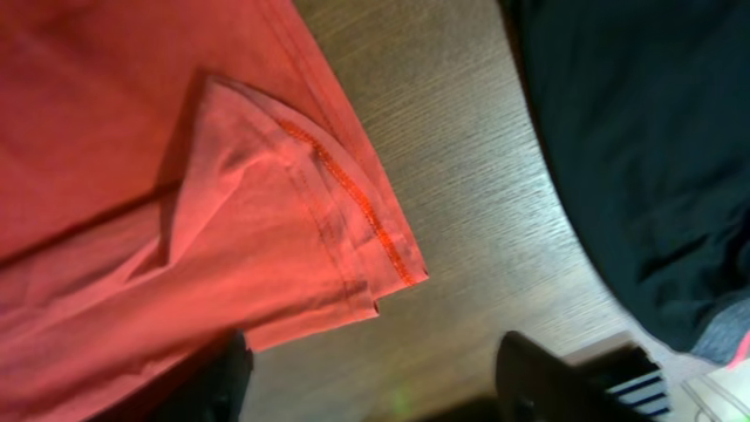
gripper tip distance to the grey garment at (717, 345) (centimeters) = 30
